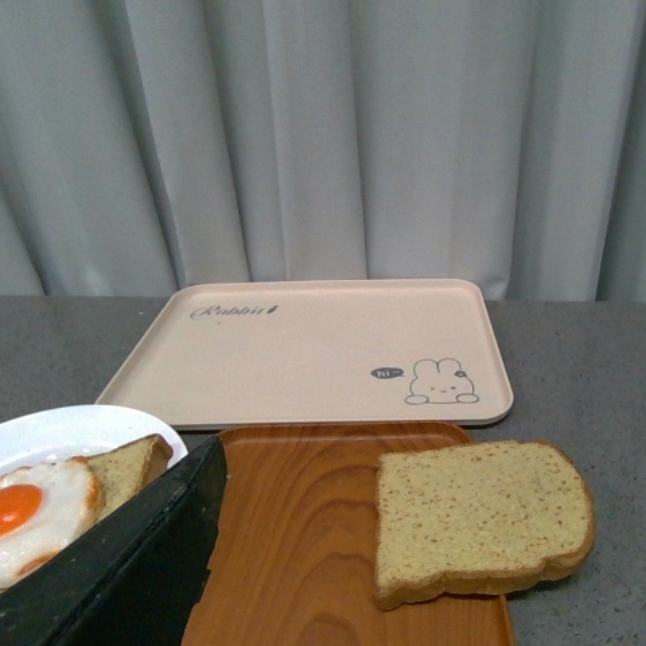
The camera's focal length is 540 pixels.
Could you check whether the gripper is right or left of the round white plate at (58, 434) in this image?
Right
Identify which of the fried egg and the brown wood-grain tray at (291, 564) is farther from the gripper's fingertips.
The fried egg
In image coordinates, must the brown wood-grain tray at (291, 564) move up or down to reach the round white plate at (58, 434)?
Up
